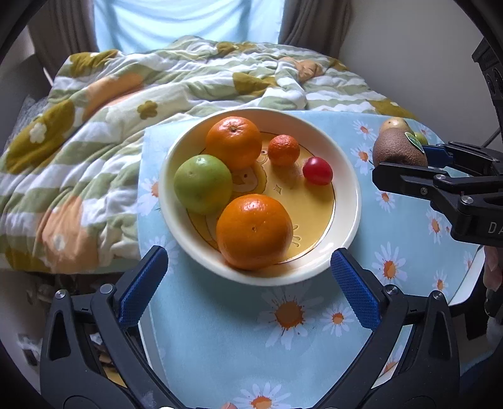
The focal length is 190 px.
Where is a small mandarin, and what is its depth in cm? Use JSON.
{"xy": [284, 149], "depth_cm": 19.6}
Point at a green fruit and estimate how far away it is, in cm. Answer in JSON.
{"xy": [203, 184], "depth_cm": 14.8}
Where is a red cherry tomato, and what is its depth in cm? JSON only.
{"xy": [317, 170], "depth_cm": 19.3}
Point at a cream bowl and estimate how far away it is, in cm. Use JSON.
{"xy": [352, 220], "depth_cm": 16.2}
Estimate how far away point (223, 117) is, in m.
0.216
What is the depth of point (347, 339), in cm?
13.2
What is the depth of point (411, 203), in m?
0.224
